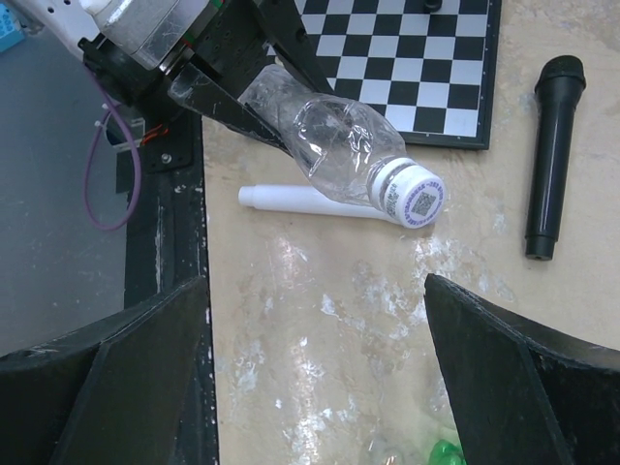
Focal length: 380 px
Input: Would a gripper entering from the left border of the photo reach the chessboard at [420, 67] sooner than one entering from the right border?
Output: no
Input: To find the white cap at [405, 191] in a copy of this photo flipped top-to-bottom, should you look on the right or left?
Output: right
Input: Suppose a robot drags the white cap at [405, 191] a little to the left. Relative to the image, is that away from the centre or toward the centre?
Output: toward the centre
